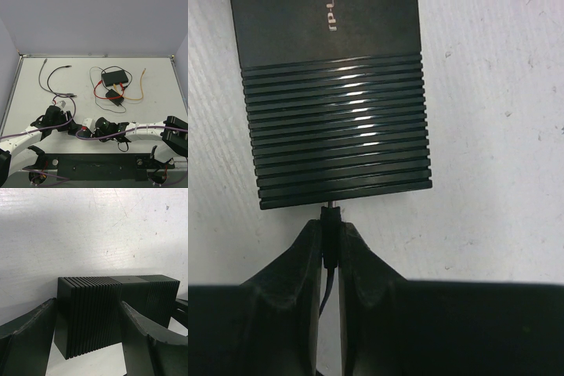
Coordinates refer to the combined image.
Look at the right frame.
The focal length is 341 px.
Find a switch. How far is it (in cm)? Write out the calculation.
Location: (336, 117)
Edges: (246, 106), (424, 92)
Size in pixels = √((424 - 246)² + (106 - 92)²) = 179 px
True size ≈ 6.4 cm
Depth = focal length × true size / size in pixels = 341 × 6.4 / 179 = 12.2 cm
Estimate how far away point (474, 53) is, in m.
0.150
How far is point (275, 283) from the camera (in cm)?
8.0
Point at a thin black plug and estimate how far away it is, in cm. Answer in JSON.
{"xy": [328, 218], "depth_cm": 13.6}
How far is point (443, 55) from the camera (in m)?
0.149
